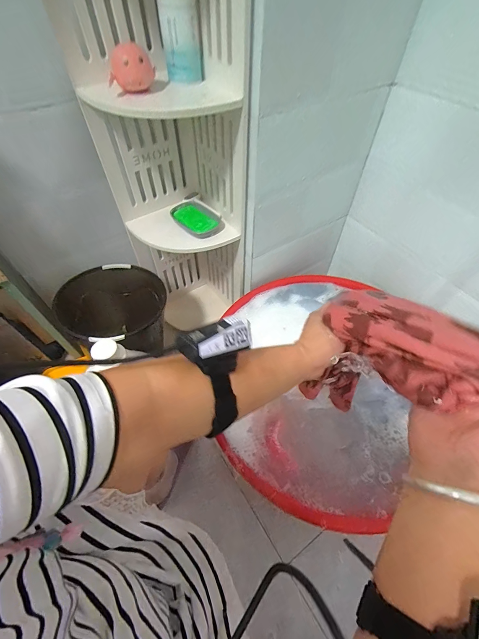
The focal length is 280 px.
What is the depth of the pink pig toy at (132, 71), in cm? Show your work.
Edge pixels: (131, 41), (132, 94)
True size: about 7.9 cm
Size in the image = sqrt((132 - 131)^2 + (94 - 41)^2) = 53 px
Distance = focal length * true size / size in the image = 280 * 7.9 / 53 = 41.7 cm
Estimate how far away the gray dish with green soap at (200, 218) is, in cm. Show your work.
Edge pixels: (178, 204), (216, 233)
True size: about 11.3 cm
Size in the image = sqrt((216 - 178)^2 + (233 - 204)^2) = 48 px
Distance = focal length * true size / size in the image = 280 * 11.3 / 48 = 65.9 cm
